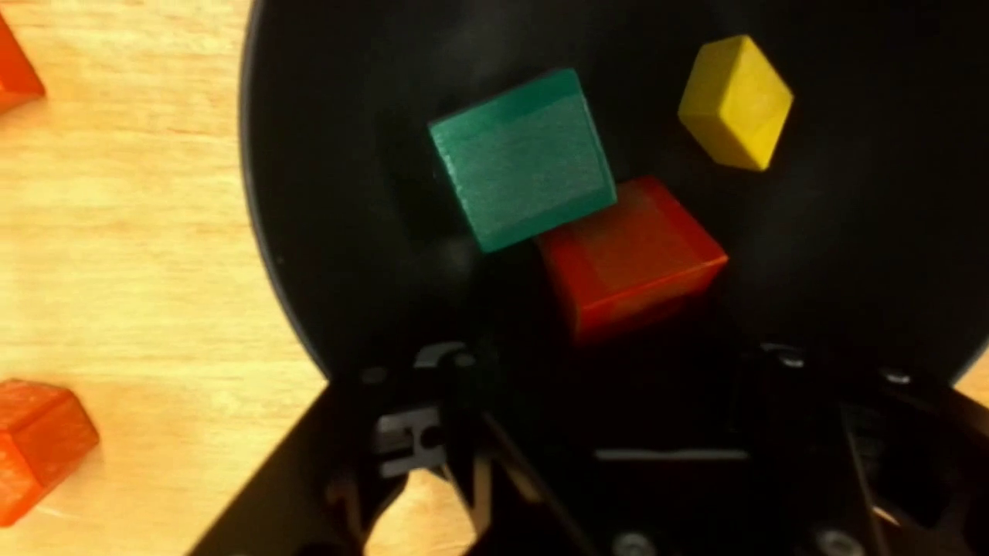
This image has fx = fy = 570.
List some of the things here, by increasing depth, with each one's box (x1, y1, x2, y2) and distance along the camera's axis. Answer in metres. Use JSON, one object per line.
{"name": "green block", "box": [430, 70, 616, 253], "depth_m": 0.133}
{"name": "red block", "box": [539, 177, 728, 343], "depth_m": 0.145}
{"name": "yellow block", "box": [678, 36, 793, 171], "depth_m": 0.147}
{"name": "black bowl", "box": [242, 0, 989, 381], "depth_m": 0.152}
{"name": "orange block", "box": [0, 15, 45, 114], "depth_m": 0.158}
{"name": "orange block", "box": [0, 380, 99, 527], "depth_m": 0.179}

